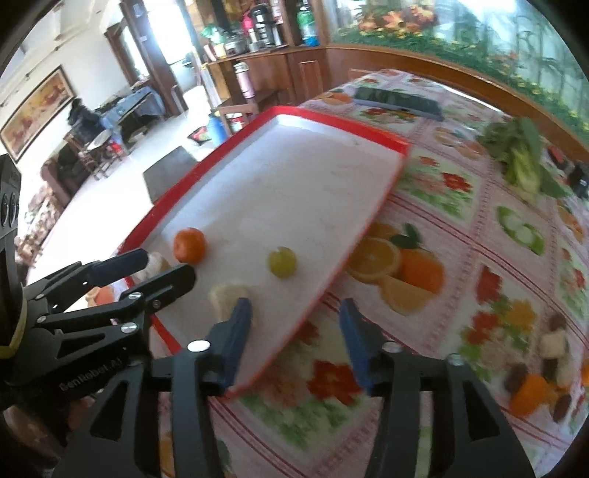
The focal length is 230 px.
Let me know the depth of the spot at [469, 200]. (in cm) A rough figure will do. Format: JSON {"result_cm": 19}
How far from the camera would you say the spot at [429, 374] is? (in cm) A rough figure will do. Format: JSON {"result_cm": 6}
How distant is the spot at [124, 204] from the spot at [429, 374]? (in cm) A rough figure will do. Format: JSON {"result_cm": 236}
